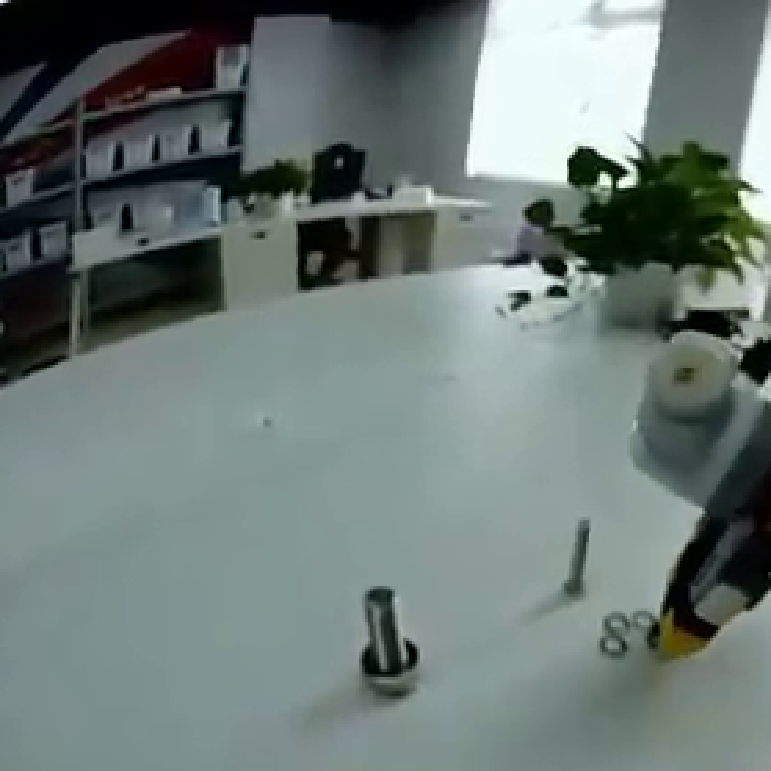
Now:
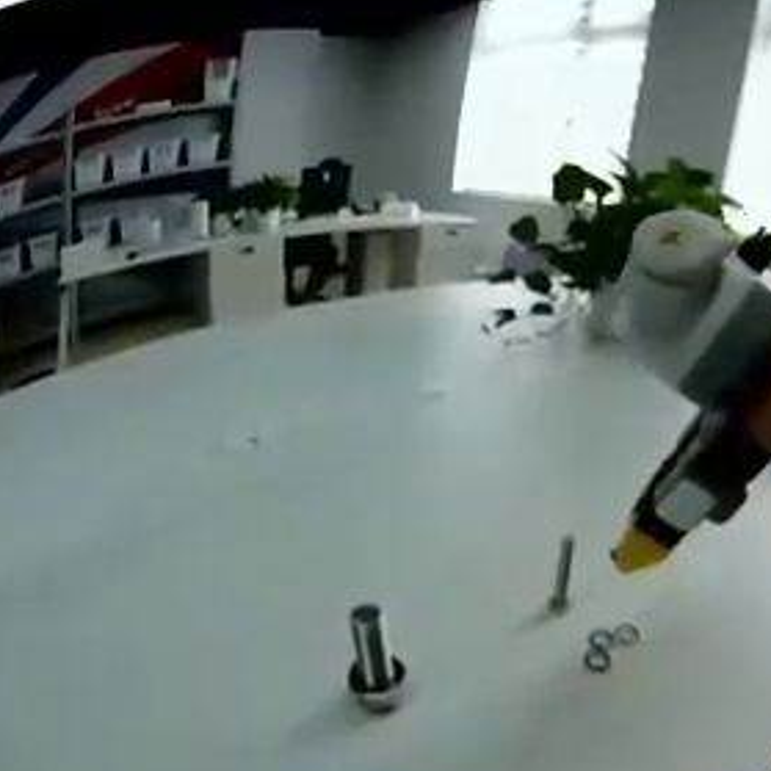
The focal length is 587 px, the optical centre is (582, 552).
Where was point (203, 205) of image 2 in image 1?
[214, 191]
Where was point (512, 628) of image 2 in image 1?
[526, 611]
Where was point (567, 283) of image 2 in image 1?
[582, 267]
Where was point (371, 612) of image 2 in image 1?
[386, 594]
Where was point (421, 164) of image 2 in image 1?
[435, 148]
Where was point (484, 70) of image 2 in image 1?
[497, 55]
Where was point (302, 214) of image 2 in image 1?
[315, 198]
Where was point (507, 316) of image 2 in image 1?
[522, 298]
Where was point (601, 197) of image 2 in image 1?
[616, 180]
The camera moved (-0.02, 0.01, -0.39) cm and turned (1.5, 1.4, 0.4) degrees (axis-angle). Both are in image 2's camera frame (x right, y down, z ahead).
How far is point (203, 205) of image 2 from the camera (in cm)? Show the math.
Same point in image 1: (214, 191)
Lens distortion: too large to triangulate
Estimated depth ≈ 228.6 cm
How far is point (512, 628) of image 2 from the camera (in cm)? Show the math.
Same point in image 1: (526, 611)
Lens distortion: small
With the camera's turn undone = (526, 611) rotated by (-1.5, -1.4, -0.4) degrees = (512, 627)
Parallax in y = 627 - 628 = -1 px, too small to triangulate
Estimated depth ≈ 40.5 cm
